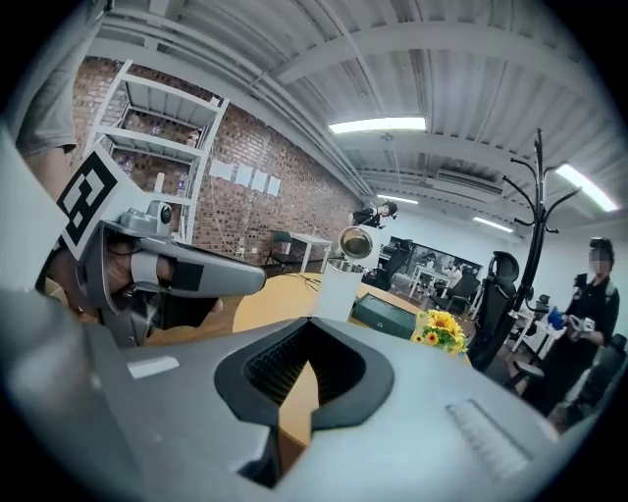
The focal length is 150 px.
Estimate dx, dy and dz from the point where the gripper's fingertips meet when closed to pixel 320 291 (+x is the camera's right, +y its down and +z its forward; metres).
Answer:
(0.038, 0.108, 0.395)

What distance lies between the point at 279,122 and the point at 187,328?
2.967 meters

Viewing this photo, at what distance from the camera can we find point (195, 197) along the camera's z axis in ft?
3.354

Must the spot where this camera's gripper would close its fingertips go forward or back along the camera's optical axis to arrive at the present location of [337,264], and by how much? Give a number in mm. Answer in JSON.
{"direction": "forward", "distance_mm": 445}

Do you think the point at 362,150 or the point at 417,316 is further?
the point at 362,150

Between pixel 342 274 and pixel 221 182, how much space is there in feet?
6.463

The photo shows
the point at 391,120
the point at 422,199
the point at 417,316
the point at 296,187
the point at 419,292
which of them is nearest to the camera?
the point at 417,316

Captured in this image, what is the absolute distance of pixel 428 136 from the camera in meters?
1.605

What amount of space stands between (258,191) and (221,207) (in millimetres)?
620

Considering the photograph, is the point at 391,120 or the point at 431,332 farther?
the point at 391,120

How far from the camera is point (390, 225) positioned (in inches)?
191.26

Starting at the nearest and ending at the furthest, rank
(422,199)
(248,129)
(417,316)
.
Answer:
1. (417,316)
2. (248,129)
3. (422,199)

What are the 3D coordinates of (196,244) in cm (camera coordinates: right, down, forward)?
(-148.7, -0.9, 165.7)

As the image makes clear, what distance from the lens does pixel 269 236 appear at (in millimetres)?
2581

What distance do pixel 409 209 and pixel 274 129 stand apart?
461.4cm

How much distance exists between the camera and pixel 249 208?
2.112m

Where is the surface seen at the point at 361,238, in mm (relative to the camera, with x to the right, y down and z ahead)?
(178, -24, 513)

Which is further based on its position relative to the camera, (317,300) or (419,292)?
(419,292)

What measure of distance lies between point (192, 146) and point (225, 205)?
84.9cm

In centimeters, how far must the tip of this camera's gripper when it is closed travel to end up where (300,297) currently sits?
56.6

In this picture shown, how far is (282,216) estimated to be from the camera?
2653 millimetres

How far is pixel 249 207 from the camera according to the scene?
6.919 ft

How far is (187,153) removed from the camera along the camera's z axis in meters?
0.919

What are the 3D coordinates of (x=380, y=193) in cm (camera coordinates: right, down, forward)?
(224.6, -169.2, 446.8)

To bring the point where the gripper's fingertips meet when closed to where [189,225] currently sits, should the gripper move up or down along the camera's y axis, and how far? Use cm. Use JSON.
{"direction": "up", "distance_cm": 22.6}

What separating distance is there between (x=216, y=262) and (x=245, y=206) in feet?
7.283

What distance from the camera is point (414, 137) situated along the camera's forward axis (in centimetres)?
173.2
